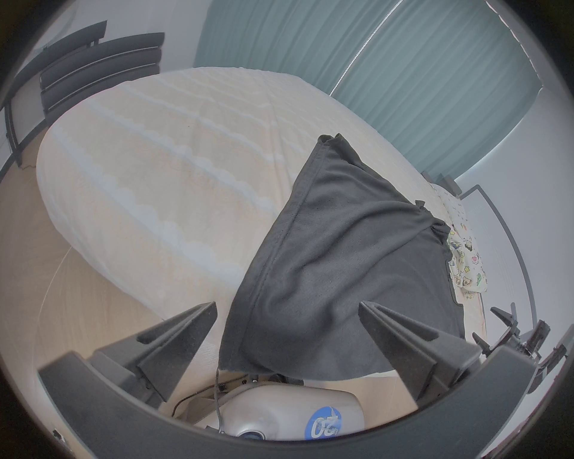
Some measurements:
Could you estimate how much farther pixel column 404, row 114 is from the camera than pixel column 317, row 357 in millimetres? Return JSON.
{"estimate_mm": 916}
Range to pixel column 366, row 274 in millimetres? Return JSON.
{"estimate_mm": 159}
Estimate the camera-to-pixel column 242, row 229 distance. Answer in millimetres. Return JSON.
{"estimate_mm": 130}
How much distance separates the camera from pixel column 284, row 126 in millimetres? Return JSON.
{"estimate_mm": 262}
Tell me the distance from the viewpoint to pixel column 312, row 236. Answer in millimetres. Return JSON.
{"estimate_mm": 147}
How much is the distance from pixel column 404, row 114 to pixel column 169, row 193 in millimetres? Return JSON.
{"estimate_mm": 1855}
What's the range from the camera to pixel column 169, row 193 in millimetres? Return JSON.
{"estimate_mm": 112}
